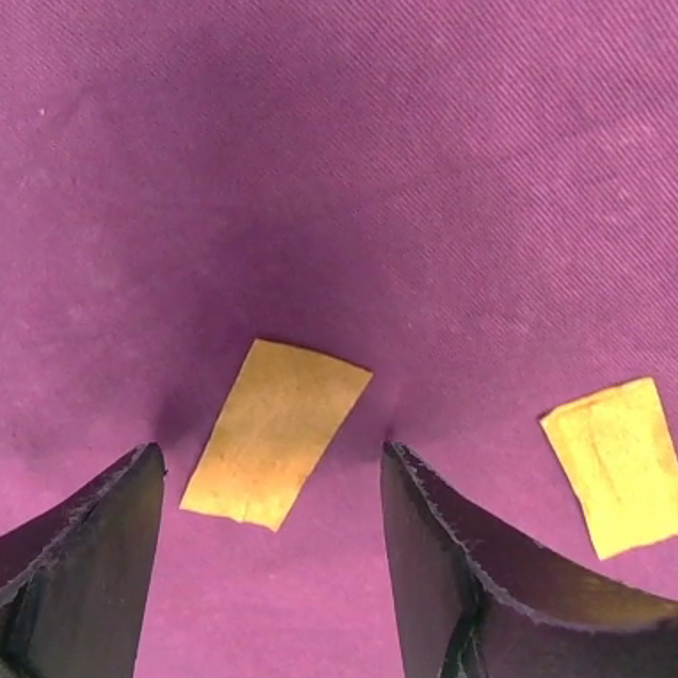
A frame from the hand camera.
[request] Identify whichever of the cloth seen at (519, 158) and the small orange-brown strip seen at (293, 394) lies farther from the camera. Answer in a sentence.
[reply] Comparing the cloth seen at (519, 158) with the small orange-brown strip seen at (293, 394), the object at greater depth is the small orange-brown strip.
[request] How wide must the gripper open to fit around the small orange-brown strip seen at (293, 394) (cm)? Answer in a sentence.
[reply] The true width of the small orange-brown strip seen at (293, 394) is 2.5 cm.
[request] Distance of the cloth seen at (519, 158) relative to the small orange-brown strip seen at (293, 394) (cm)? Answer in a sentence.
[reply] From the small orange-brown strip seen at (293, 394) to the cloth seen at (519, 158) it is 6.4 cm.
